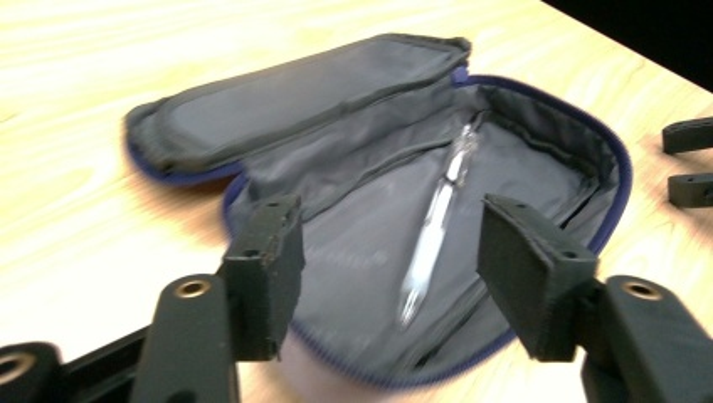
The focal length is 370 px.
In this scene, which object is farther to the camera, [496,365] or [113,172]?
[113,172]

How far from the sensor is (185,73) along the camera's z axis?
25.6 cm

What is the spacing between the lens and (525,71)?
0.336 m

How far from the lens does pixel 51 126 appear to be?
0.684 ft

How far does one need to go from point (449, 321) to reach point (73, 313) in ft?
0.538

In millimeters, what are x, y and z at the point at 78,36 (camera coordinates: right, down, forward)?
(-202, -121, 263)

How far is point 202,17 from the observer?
0.304 m

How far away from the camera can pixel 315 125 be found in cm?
19.1

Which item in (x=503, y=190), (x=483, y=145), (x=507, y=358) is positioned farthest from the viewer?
(x=483, y=145)

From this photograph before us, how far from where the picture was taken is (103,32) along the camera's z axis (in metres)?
0.270

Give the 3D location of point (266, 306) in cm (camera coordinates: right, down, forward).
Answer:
(-1.8, 2.1, 7.2)

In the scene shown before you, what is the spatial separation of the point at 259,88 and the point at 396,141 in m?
0.091

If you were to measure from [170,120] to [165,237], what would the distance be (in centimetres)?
6.7

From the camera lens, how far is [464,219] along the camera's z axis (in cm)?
21.2

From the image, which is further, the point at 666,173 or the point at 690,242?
the point at 666,173

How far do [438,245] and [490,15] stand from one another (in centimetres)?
32.3

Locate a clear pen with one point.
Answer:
(438, 227)

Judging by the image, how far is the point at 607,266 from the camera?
213 mm
